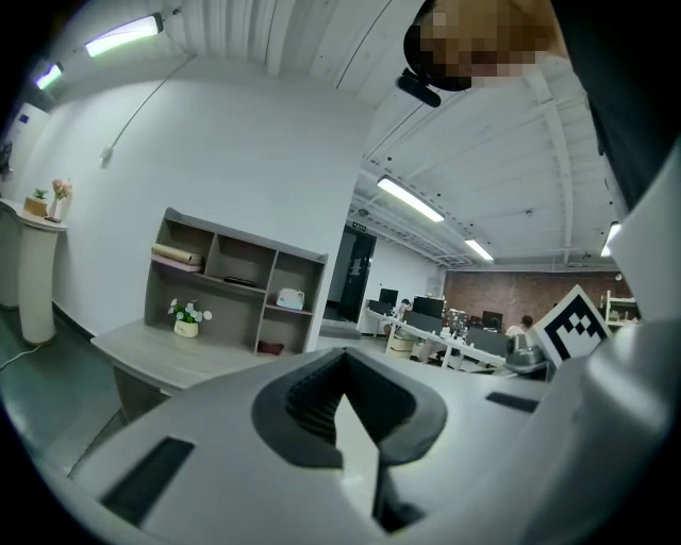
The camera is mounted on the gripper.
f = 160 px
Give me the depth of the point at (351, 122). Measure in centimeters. 101.8 cm
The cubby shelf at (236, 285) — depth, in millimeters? 654 mm
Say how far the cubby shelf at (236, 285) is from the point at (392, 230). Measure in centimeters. 403.2 cm
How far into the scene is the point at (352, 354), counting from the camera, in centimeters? 9.9 cm
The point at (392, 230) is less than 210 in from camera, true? yes
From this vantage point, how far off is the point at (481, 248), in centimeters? 280.1 cm
